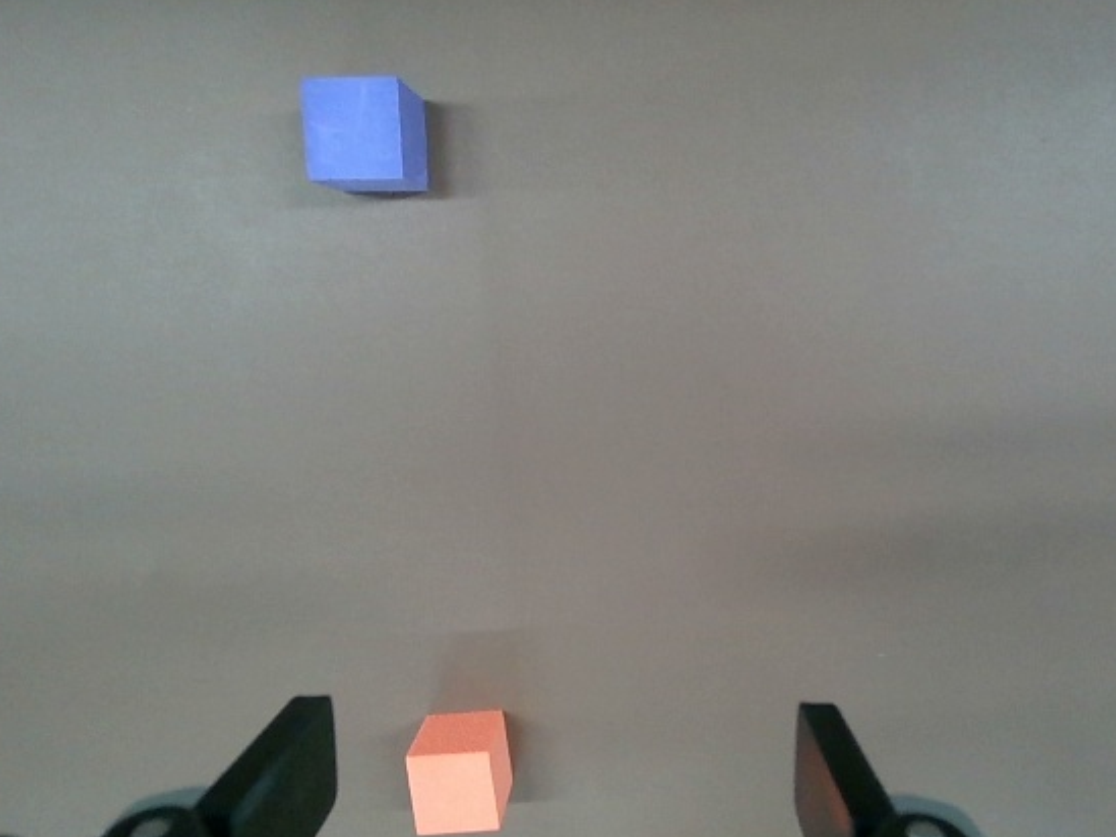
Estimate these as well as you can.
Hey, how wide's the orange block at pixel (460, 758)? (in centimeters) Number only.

7.5

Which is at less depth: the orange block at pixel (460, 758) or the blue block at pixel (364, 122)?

blue block

